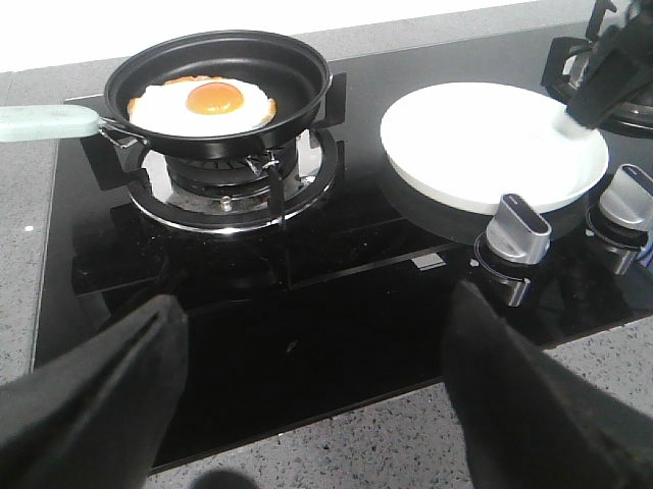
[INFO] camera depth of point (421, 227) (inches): 14.7
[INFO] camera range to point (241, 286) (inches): 13.2
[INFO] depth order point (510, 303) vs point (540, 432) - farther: point (510, 303)
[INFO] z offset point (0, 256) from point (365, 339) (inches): 2.3
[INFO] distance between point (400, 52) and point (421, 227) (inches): 12.3
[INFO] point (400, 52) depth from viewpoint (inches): 23.8
